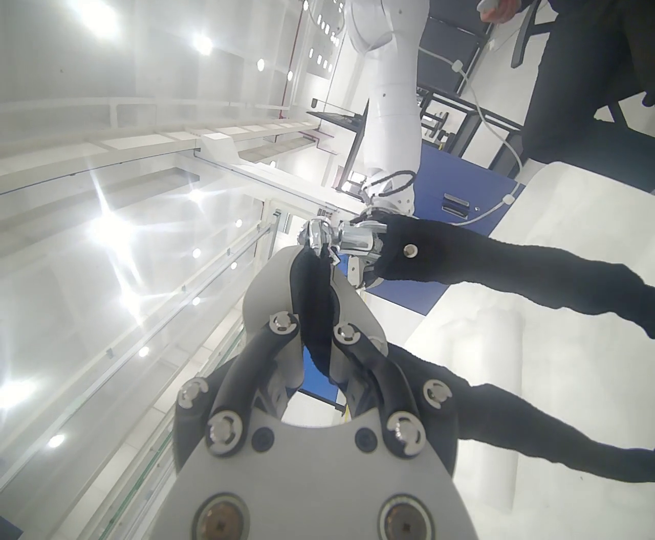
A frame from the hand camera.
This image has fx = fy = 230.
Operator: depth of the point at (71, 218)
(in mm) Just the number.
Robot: 2264
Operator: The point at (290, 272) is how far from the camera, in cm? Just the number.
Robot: 11.3
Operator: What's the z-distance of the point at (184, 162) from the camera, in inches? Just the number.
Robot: 127.4
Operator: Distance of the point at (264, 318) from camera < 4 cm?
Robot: no
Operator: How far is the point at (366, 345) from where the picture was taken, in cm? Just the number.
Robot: 8.1
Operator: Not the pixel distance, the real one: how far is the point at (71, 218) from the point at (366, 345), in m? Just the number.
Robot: 3.312
